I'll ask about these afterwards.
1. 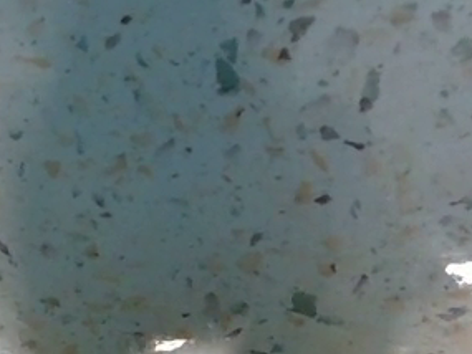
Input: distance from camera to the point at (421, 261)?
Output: 0.083m.
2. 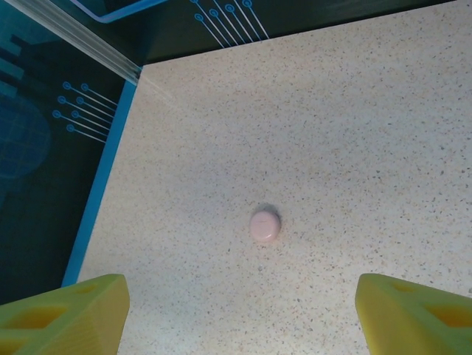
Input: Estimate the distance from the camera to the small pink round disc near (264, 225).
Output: 0.436m.
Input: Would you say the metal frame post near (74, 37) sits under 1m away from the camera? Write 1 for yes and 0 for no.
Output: 1
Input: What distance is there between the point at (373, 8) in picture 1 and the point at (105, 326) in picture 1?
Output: 0.051m.
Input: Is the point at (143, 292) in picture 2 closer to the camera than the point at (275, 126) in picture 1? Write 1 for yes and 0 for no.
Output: 0
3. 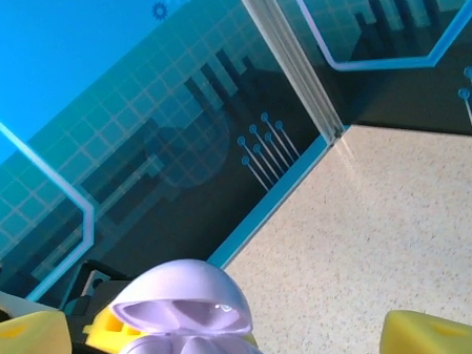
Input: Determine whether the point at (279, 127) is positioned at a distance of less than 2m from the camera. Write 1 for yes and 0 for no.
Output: 1
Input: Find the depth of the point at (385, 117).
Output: 0.826m.
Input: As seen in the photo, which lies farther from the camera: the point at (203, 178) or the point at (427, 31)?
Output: The point at (203, 178).
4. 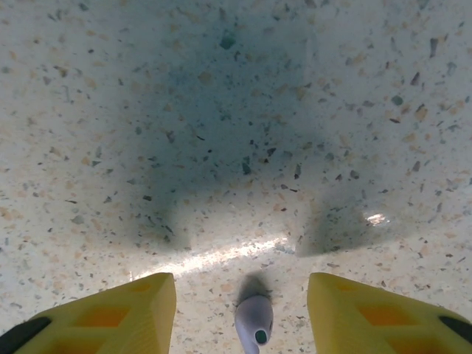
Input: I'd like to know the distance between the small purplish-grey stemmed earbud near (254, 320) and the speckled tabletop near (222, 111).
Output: 0.071m.
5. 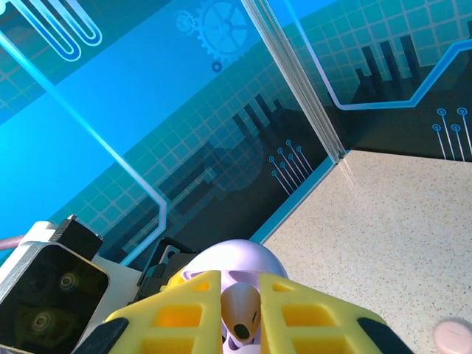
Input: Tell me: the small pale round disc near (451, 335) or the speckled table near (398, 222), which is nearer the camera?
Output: The small pale round disc.
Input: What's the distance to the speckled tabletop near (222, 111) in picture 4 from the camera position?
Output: 0.085m.
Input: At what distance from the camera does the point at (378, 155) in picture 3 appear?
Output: 0.793m.
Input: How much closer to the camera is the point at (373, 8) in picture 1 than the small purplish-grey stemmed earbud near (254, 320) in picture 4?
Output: 0.027m.
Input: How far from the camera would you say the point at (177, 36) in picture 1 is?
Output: 0.071m.
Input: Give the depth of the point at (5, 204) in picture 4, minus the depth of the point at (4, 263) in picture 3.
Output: -0.552m.
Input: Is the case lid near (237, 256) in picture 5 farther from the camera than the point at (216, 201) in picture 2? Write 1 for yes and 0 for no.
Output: 0
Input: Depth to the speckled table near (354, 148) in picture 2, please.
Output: 0.416m.
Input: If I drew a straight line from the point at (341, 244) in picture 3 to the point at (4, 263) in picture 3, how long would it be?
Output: 0.553m.
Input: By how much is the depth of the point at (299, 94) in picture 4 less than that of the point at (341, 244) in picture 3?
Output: 0.602m.
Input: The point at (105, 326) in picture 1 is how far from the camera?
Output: 0.084m.
